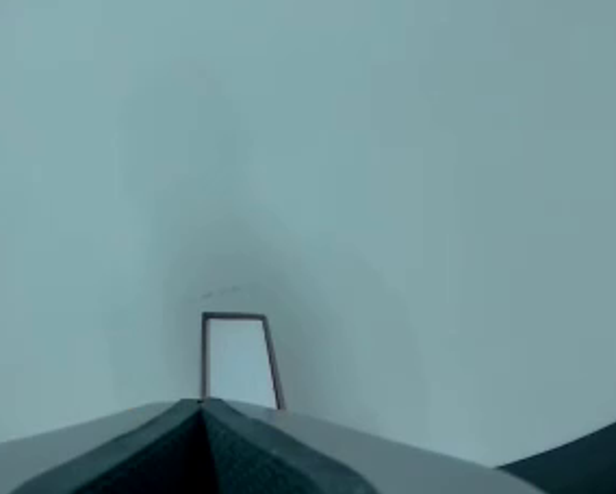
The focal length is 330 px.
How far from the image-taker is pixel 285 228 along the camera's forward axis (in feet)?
1.58

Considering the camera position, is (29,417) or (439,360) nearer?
(439,360)

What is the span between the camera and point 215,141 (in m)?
0.48

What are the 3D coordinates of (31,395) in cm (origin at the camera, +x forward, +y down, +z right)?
(56.2, 38.4, -63.5)

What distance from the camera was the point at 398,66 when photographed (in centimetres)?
44.8

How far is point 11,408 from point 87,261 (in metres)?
0.55

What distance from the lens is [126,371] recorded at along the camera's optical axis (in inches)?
20.74

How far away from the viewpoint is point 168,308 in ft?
1.66

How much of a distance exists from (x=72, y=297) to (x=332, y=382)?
506 millimetres

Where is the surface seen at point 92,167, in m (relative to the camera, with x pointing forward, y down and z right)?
(0.496, -0.148, -0.387)

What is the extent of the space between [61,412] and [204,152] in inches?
26.30

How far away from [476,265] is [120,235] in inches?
22.14

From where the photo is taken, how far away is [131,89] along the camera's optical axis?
18.73 inches

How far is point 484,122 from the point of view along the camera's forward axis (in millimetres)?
448

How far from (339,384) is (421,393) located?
0.406 feet

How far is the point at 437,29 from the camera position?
0.44m

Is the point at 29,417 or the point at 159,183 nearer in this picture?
the point at 159,183

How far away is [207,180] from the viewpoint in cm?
48.3

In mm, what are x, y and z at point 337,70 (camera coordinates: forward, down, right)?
(455, -255, 54)

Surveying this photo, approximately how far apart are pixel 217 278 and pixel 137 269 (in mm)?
151

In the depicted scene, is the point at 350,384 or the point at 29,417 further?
the point at 29,417
